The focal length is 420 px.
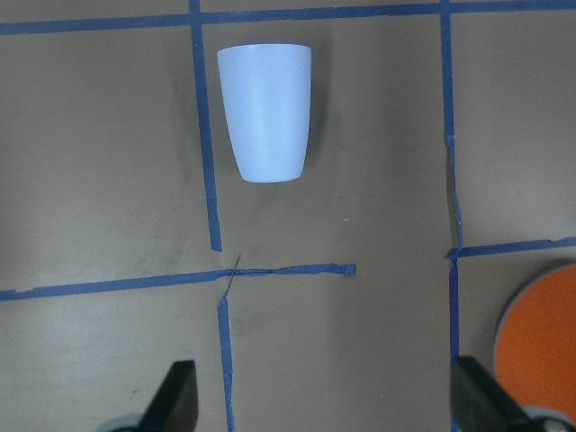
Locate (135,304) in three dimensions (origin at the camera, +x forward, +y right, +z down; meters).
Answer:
(0.404, -0.149, 0.084)

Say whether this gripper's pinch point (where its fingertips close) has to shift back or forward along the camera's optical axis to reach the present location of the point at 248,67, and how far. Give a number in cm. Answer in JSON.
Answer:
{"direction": "forward", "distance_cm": 15.7}

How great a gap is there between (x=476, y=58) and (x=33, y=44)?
1.345 ft

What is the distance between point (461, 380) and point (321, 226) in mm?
281

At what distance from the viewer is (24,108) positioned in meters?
0.373

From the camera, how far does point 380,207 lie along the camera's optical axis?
0.415 m

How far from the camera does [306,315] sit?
1.385 ft

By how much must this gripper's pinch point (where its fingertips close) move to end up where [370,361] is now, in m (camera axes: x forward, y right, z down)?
(0.274, 0.072, 0.092)

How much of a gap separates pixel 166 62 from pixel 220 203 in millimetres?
138

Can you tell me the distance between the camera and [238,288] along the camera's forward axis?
0.412m

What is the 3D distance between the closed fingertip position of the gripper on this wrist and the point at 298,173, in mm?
218

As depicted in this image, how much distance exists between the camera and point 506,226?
43.0 cm

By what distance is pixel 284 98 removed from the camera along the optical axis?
32.6cm

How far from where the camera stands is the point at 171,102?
1.262ft

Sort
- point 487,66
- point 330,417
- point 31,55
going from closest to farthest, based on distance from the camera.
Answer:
point 31,55 < point 487,66 < point 330,417

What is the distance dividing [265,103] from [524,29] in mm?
278

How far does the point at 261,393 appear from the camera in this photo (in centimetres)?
42.8

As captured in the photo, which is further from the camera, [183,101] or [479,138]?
[479,138]

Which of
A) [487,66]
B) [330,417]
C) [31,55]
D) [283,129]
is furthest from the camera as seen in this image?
[330,417]

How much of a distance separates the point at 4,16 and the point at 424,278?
0.459m

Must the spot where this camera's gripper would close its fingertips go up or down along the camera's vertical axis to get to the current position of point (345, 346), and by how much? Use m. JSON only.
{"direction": "down", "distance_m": 0.076}

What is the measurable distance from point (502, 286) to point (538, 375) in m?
0.095

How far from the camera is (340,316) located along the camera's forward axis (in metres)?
0.426

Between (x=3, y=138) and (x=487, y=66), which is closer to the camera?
(x=3, y=138)

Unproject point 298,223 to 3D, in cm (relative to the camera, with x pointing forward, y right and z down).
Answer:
(41.0, 0.9, 0.6)

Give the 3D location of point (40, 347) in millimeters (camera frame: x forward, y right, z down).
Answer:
(401, -239, 126)

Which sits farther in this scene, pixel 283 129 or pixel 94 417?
pixel 94 417
